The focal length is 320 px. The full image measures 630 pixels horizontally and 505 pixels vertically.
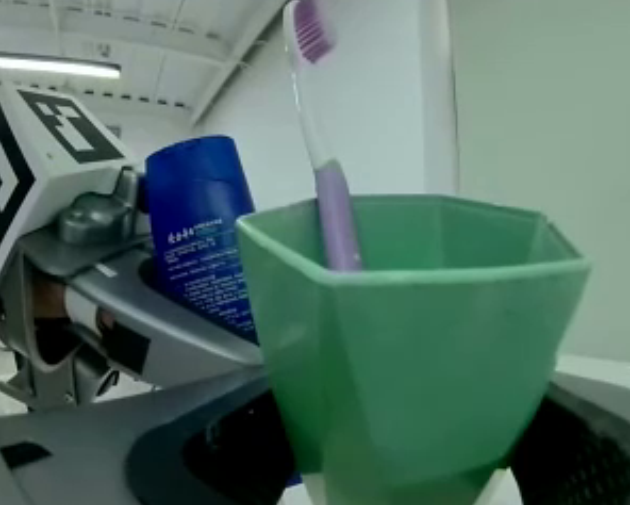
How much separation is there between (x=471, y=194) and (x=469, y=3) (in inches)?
31.31

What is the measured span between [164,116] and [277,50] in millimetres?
2800

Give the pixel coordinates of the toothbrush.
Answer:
(337, 216)

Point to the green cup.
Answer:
[409, 354]

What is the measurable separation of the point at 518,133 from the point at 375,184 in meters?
0.573

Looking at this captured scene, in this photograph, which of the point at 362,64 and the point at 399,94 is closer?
the point at 399,94

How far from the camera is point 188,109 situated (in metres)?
4.361

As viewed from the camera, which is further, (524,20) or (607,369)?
(524,20)

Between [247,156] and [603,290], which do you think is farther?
[247,156]

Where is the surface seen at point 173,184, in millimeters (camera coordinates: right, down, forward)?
(-67, -30, 150)

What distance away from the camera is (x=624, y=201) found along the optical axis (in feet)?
1.907

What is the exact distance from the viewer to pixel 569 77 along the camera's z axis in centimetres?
66.2

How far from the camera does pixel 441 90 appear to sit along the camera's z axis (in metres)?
1.027

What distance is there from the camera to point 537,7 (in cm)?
70.3

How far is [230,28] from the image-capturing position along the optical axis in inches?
96.35

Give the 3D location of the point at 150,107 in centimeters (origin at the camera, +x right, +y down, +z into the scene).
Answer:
(-235.5, -187.7, 414.5)

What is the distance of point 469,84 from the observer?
0.980 meters

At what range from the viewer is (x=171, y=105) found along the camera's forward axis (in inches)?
167.55

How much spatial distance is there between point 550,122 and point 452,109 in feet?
1.309
